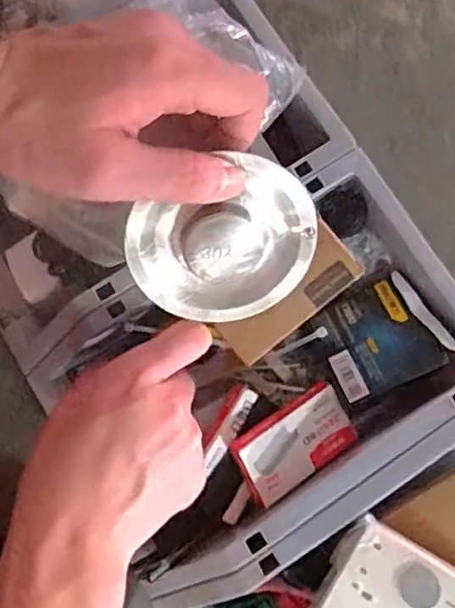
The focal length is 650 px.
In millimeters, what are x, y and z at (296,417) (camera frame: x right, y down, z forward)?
(39, 63, 376)

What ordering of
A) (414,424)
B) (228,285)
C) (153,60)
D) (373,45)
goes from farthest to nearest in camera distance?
(373,45)
(414,424)
(228,285)
(153,60)

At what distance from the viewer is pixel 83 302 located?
14.48 inches

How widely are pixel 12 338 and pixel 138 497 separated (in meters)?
0.15

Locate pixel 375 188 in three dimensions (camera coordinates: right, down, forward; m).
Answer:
(0.089, -0.069, 0.382)

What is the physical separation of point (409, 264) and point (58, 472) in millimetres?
230

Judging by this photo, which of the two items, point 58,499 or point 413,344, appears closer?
point 58,499

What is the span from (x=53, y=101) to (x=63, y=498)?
182 mm

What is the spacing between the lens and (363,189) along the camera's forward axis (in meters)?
0.38

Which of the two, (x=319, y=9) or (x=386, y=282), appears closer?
(x=386, y=282)

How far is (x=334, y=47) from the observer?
0.52 m

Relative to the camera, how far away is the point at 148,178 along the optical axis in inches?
9.54

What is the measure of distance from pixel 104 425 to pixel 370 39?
1.252 feet

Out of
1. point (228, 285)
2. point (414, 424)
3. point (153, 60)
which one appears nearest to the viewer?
point (153, 60)

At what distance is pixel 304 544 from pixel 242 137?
0.21 meters

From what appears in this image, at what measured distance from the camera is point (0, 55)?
239 millimetres

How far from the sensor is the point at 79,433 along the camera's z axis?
322 mm

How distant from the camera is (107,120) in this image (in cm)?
23.5

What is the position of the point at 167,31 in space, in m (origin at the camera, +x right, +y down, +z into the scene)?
(-0.023, -0.104, 0.237)

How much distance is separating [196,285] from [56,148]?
97 mm

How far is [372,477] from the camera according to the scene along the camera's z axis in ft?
1.18

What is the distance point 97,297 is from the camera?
0.37 metres

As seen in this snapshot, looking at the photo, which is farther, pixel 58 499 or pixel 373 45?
pixel 373 45
